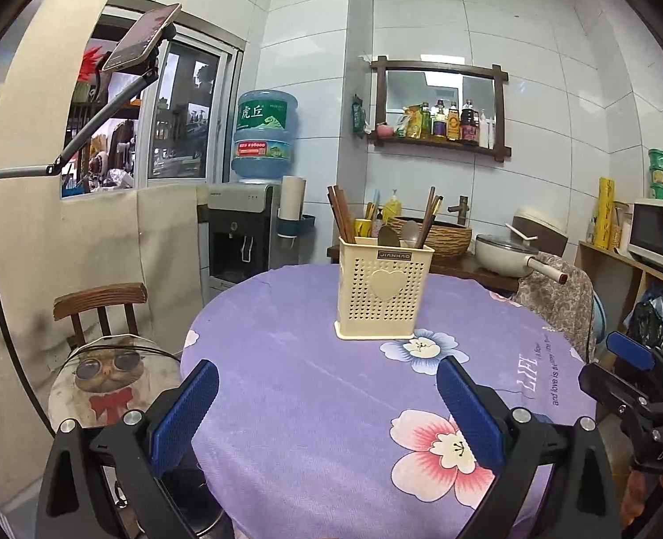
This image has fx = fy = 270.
Q1. Given point (234,129) and point (134,349), return the one closer to the camera.
A1. point (134,349)

Q2. Tell me how much more distant point (215,147) is than point (541,279). Measure in inches.
A2. 11.3 inches

Q3. If you measured from the camera, would point (459,186) or point (211,416) be closer?
A3. point (211,416)

Q4. So how far away from us is point (298,468) in this picture (inches)?
A4. 7.5 inches

